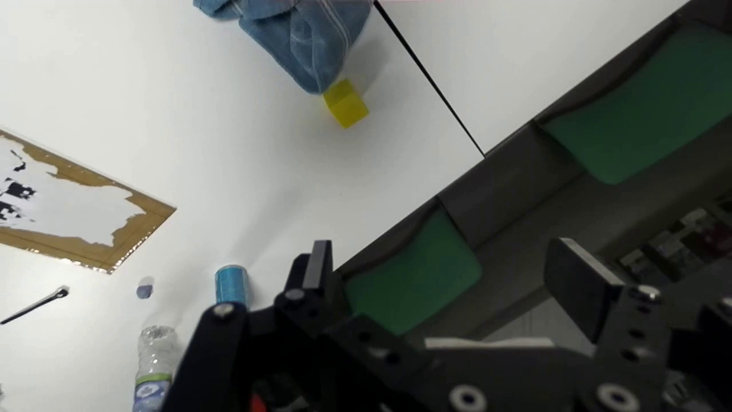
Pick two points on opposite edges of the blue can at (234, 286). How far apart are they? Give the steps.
Real size ≈ 7.0 cm
Edges: (215, 287), (249, 286)
Size in pixels = sqrt((249 - 215)^2 + (287 - 286)^2) = 34 px
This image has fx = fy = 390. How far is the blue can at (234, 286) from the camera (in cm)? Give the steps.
Distance from the camera = focal length * real size / size in pixels = 390 * 7.0 / 34 = 80.3 cm
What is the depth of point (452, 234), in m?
1.25
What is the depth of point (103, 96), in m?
0.54
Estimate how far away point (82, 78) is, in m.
0.51
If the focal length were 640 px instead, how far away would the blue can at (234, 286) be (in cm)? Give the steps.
Distance from the camera = focal length * real size / size in pixels = 640 * 7.0 / 34 = 131.8 cm
